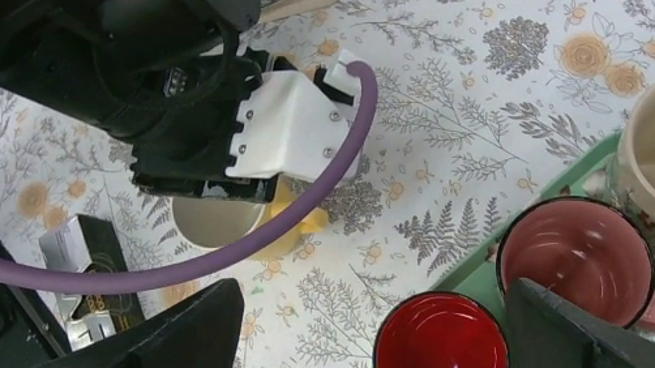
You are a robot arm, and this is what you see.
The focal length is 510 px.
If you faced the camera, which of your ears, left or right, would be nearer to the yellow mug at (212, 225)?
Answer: Right.
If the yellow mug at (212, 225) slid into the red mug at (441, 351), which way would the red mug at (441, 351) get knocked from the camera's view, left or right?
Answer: Right.
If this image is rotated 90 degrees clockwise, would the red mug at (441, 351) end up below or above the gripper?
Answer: Below.
